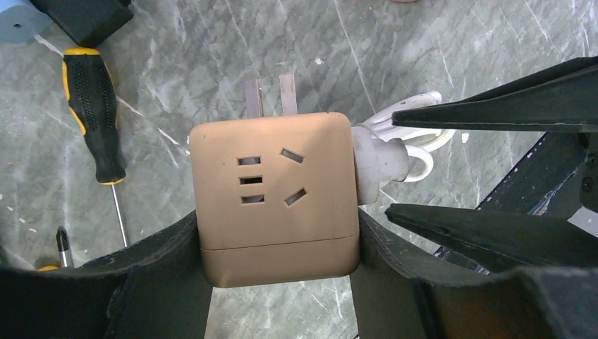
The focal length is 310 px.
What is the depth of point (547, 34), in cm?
27.8
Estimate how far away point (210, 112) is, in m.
0.220
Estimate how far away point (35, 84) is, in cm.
18.8
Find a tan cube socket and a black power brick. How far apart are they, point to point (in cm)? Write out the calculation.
Tan cube socket: pixel (273, 164), depth ≈ 10.0 cm
Black power brick: pixel (90, 19), depth ≈ 16.6 cm
Difference in the image plane ≈ 13.4 cm
Depth difference = 16.6 − 10.0 = 6.6 cm
Total distance = √(difference in the image plane² + depth difference²) = √(13.4² + 6.6²) = 14.9 cm
